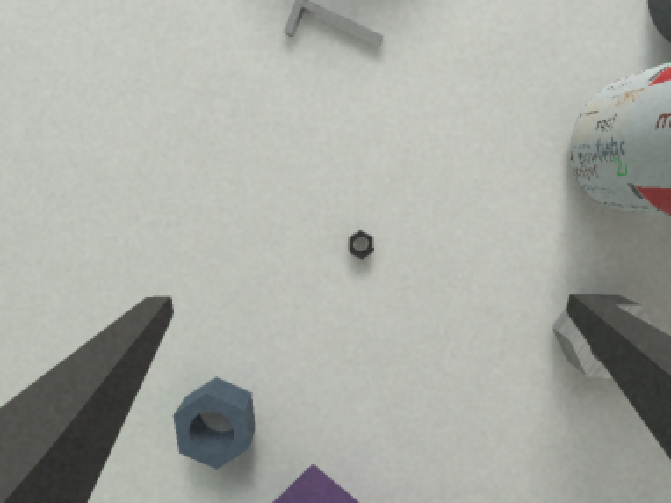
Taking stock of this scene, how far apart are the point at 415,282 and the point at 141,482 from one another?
20.2 centimetres

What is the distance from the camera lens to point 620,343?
10.0 centimetres

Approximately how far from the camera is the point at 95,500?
0.888ft

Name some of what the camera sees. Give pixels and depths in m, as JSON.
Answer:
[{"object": "nut", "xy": [366, 252], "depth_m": 0.237}, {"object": "hex key", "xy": [329, 18], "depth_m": 0.220}]

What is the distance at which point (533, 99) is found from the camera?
0.231 meters

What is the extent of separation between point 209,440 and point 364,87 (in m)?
0.208

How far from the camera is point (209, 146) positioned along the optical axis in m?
0.235

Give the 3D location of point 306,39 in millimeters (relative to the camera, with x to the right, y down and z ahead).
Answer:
(-15, -105, 226)

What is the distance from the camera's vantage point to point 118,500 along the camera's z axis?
271 millimetres

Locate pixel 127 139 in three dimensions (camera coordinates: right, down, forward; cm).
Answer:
(-10.9, -5.8, 23.4)

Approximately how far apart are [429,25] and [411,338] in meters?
0.161

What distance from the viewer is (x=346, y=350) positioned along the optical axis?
254 millimetres

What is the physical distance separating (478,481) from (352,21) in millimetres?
260

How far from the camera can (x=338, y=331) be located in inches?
9.92

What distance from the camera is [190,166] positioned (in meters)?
0.237
